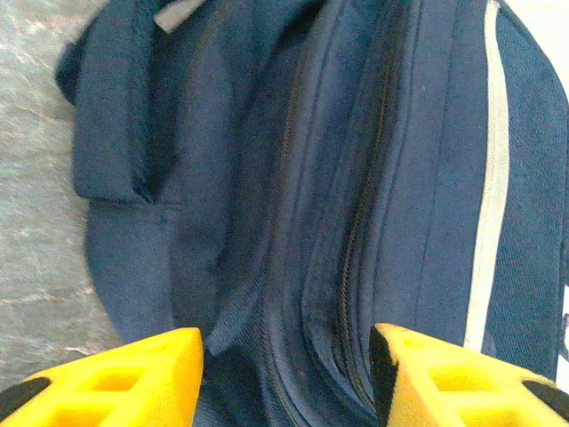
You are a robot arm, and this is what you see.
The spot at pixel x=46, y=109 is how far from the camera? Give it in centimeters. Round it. 17
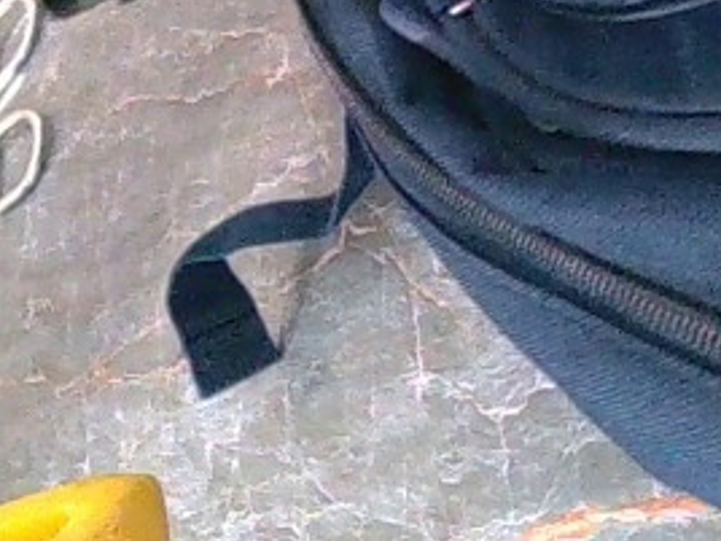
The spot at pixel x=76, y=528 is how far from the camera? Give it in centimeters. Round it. 8
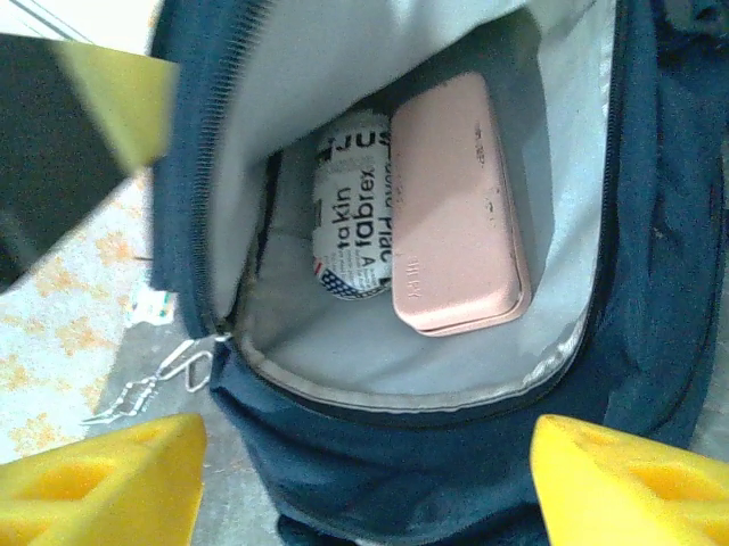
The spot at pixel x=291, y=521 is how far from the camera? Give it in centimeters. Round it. 24
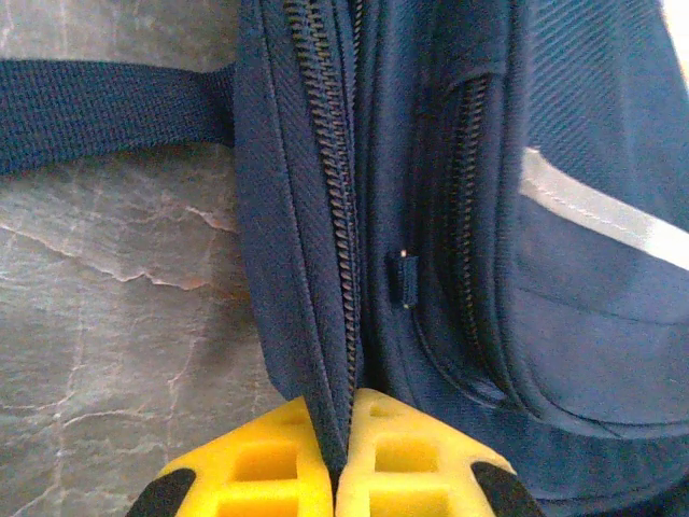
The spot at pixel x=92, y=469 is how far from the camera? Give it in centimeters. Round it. 9
